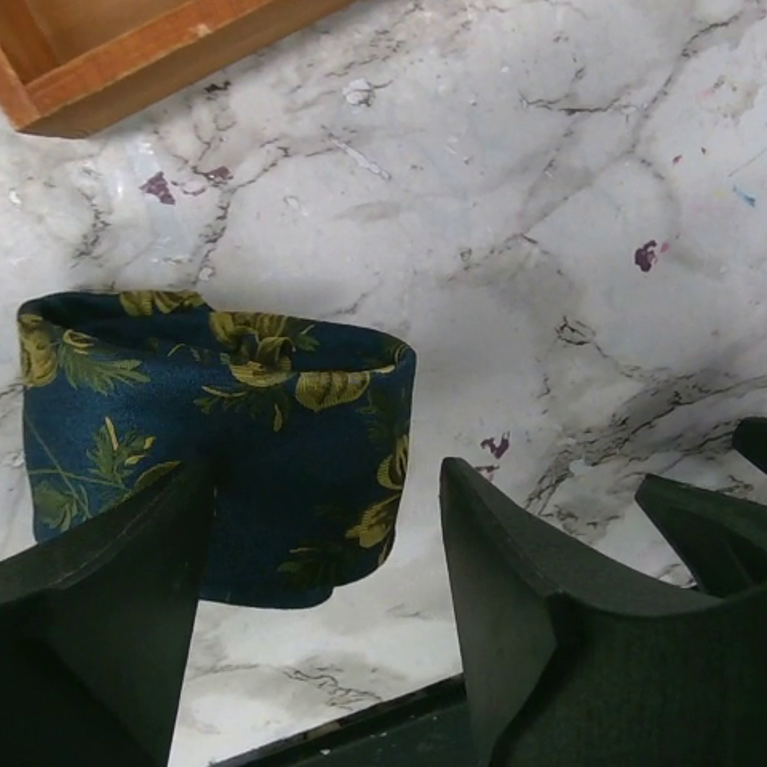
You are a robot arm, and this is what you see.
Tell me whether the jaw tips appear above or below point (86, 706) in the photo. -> above
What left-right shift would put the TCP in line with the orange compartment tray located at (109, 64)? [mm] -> 41 left
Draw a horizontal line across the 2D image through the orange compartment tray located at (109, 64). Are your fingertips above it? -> no
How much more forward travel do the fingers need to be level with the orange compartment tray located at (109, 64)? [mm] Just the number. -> 46
